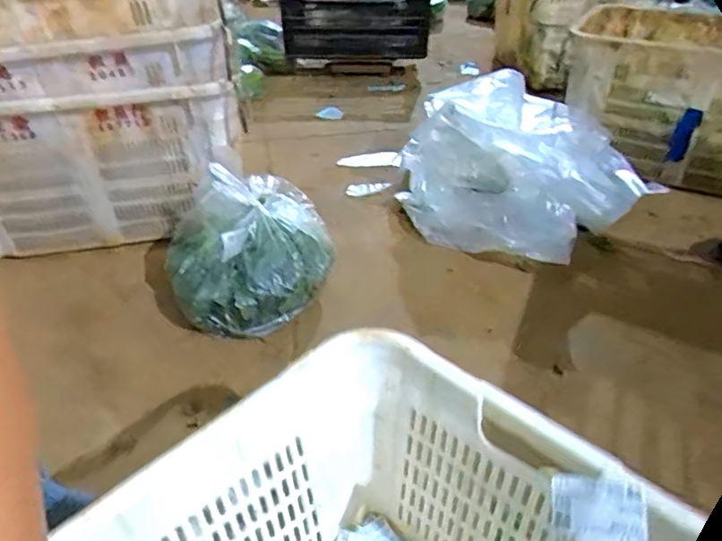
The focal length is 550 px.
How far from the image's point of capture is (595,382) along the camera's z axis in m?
0.911

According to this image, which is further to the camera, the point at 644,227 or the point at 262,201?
the point at 644,227

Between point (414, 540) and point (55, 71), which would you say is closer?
point (414, 540)

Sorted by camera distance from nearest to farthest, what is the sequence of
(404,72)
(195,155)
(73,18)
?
(73,18) < (195,155) < (404,72)

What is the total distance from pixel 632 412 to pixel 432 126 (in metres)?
0.802

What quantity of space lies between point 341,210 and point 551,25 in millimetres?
1054

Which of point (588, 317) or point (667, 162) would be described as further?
point (667, 162)

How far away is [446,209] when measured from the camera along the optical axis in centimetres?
125.0

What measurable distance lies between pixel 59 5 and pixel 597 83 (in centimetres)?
120.0

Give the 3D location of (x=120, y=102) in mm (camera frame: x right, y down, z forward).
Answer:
(-467, -326, 1064)

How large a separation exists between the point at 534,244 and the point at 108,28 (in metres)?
0.907

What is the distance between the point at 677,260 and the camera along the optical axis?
3.774 ft

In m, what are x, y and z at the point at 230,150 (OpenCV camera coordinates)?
(-0.285, -0.264, 1.200)

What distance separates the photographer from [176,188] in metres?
1.202

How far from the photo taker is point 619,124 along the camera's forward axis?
54.47 inches

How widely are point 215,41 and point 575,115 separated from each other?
2.898 ft

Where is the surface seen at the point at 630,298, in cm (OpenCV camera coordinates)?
(52.6, 5.5, 107.2)

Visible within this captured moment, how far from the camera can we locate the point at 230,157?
120.9 centimetres

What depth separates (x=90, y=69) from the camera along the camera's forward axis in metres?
1.017

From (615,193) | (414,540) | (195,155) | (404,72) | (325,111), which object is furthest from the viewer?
(404,72)

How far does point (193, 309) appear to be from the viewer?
1.001 metres

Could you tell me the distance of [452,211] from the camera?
1236 mm

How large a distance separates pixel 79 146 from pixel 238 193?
1.080ft
